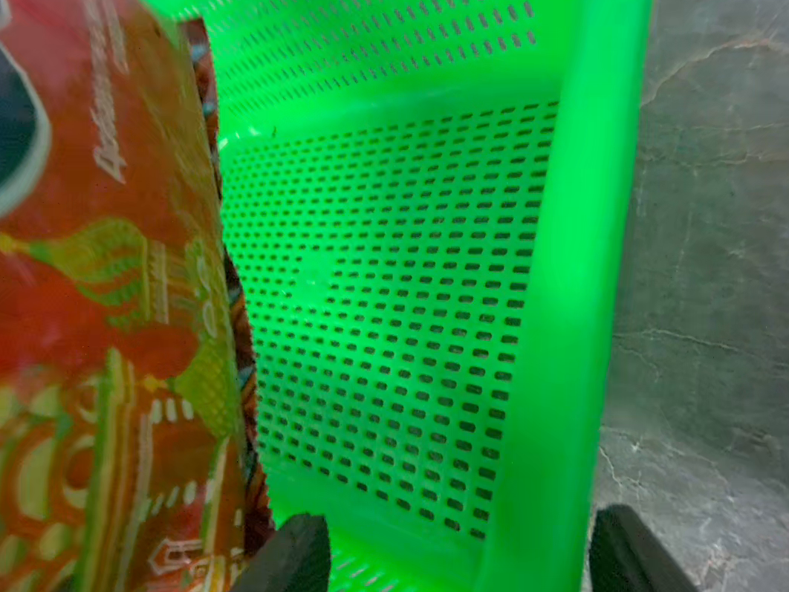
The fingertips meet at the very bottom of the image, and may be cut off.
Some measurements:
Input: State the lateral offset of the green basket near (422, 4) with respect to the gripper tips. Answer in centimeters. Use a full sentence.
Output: To line the gripper up with the green basket near (422, 4), it needs to move 1.8 centimeters left.
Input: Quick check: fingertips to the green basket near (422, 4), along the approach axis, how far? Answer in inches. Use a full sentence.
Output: The approach depth from the fingertips to the green basket near (422, 4) is about 7.1 inches.
